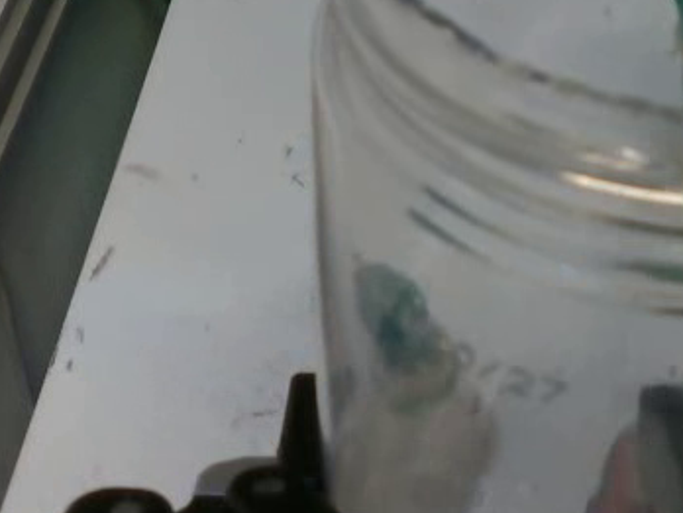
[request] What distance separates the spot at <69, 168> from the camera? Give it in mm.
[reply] 903 mm.
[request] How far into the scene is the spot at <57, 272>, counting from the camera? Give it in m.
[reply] 0.885 m.
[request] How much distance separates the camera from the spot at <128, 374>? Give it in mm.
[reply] 491 mm.
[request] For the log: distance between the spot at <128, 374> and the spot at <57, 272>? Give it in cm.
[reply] 41.5 cm.
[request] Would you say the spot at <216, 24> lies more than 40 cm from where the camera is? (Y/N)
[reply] Y.
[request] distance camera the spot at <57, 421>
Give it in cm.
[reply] 48.5 cm.
